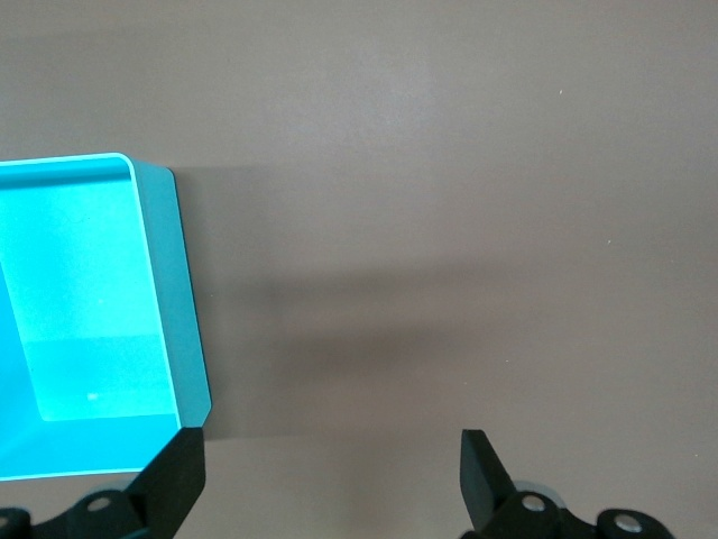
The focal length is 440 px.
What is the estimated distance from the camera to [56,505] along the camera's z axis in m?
0.58

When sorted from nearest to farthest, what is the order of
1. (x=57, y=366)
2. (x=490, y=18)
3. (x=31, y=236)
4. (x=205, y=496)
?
1. (x=490, y=18)
2. (x=31, y=236)
3. (x=57, y=366)
4. (x=205, y=496)

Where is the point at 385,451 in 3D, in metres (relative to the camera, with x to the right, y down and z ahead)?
(0.030, 0.229, 0.559)

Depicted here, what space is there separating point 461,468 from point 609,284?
0.45 m

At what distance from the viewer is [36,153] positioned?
483 mm

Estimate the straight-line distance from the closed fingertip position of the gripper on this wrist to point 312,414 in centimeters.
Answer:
40.4

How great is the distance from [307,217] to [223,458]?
33.4cm

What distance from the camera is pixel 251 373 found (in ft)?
1.76

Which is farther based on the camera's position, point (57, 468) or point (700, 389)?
point (700, 389)

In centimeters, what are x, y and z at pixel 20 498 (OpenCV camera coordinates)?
(-45.6, 29.9, 57.8)

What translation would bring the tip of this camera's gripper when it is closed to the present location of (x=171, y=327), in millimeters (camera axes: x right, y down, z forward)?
(-184, -9, 275)

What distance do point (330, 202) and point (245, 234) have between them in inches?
4.13

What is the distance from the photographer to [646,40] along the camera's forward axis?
453 mm

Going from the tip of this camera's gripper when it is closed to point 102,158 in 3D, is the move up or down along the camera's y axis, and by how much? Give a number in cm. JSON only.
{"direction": "up", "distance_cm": 16.6}

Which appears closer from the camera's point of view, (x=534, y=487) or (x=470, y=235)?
(x=470, y=235)

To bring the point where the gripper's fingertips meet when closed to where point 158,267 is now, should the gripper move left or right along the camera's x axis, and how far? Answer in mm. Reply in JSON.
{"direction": "left", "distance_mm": 190}

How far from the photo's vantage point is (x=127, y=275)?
0.51 metres

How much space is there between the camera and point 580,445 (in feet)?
1.82

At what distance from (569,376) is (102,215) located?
589 millimetres

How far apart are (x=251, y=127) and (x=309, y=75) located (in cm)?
8.3

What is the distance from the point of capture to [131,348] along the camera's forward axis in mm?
531

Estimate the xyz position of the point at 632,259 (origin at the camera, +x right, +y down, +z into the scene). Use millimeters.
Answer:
(314, -17, 502)

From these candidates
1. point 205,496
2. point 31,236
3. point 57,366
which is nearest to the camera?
point 31,236

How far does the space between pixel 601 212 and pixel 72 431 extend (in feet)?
2.23

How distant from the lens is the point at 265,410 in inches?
21.54

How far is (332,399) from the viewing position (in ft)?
1.78

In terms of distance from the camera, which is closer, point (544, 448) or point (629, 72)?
point (629, 72)
